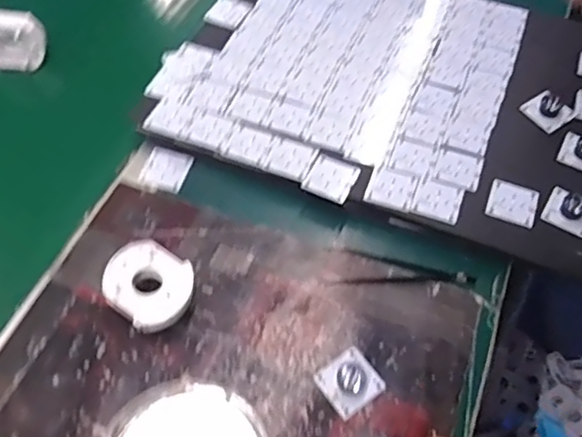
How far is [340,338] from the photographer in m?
0.521

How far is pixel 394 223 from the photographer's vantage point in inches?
22.52

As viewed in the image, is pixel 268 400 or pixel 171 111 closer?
pixel 268 400

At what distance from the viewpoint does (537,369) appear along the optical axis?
120.1 cm

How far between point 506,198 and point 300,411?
0.277 meters

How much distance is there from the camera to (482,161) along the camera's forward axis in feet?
1.943

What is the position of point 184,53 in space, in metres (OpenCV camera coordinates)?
(-0.119, -0.184, 0.683)

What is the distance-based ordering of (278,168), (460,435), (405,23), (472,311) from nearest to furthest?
1. (460,435)
2. (472,311)
3. (278,168)
4. (405,23)

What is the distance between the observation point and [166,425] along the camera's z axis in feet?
1.564

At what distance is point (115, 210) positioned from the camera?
591 millimetres

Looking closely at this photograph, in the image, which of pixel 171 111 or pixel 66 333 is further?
pixel 171 111

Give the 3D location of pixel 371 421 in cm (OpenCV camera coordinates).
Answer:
(6.4, 16.0, 47.6)

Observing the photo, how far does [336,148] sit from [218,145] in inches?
4.59

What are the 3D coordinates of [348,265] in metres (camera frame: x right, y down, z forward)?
(0.053, 0.044, 0.556)

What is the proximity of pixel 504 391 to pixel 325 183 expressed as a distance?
33.26 inches

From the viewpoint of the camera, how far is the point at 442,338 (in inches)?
20.18

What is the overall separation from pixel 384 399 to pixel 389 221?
0.553 feet

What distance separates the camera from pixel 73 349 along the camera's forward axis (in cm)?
51.4

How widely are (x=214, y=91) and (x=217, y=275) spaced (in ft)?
0.678

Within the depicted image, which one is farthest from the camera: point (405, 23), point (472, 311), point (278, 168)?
point (405, 23)

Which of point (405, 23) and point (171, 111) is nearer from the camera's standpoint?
point (171, 111)

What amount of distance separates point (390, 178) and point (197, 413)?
10.82 inches

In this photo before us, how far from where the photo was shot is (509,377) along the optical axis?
1.207 metres
